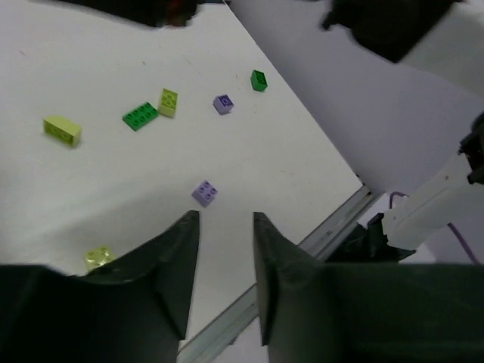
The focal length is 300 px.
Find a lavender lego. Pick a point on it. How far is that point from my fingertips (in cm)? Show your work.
Where the fingertips would meet: at (225, 217), depth ≈ 14.9 cm
Lavender lego: at (204, 191), depth ≈ 51.7 cm
Forward = object depth − fingertip depth = 51.7 − 14.9 = 36.8 cm
Right of the fingertips ≈ -5.0 cm
Down from the fingertips ≈ -0.4 cm
Straight-line distance = √(forward² + right² + down²) = √(36.8² + (-5.0)² + (-0.4)²) = 37.1 cm
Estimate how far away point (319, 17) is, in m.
0.78
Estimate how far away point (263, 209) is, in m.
0.59
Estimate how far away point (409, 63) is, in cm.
24.3
